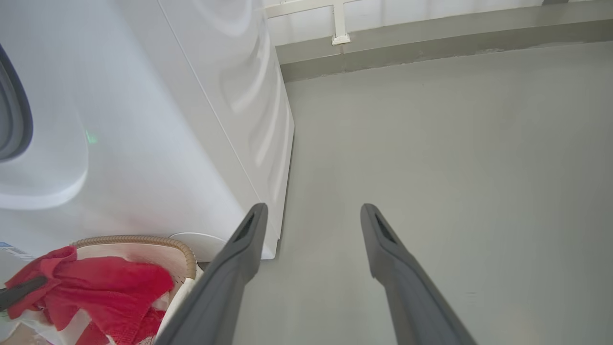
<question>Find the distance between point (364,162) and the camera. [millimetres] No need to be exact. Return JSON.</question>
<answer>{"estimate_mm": 569}</answer>
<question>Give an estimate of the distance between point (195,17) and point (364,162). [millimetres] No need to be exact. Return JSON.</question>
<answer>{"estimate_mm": 436}</answer>
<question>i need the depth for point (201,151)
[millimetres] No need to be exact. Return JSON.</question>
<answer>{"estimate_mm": 234}</answer>
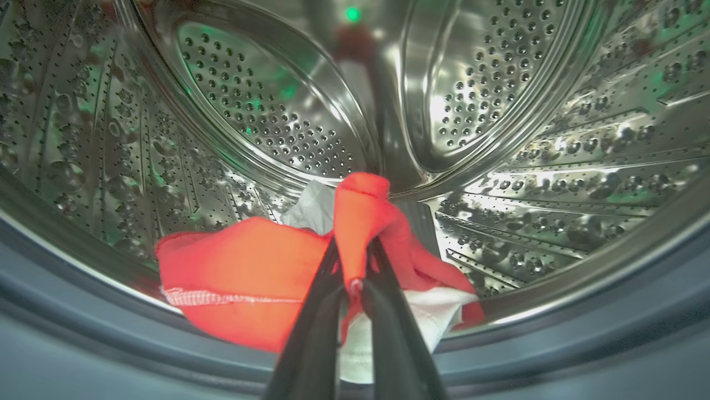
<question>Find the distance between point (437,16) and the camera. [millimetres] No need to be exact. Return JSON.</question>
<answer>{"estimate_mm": 268}</answer>
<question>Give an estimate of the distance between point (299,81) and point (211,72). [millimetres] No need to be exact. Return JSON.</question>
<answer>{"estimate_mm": 106}</answer>
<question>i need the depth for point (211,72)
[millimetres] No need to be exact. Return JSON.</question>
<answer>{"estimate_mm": 315}</answer>
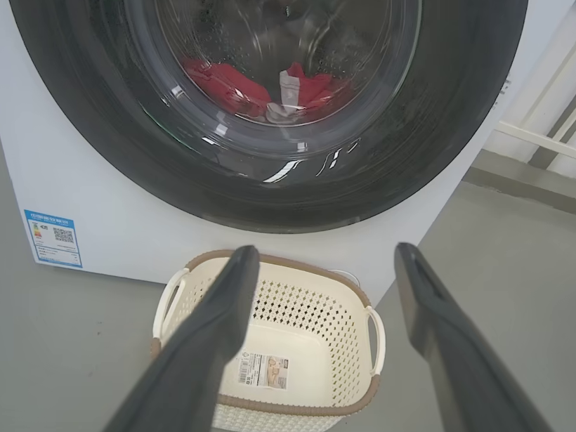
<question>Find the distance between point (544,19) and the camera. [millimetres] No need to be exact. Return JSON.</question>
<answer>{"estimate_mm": 328}</answer>
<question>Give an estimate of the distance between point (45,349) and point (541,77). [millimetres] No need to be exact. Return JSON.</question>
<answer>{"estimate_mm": 1705}</answer>
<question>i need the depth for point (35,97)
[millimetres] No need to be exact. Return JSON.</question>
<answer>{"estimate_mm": 406}</answer>
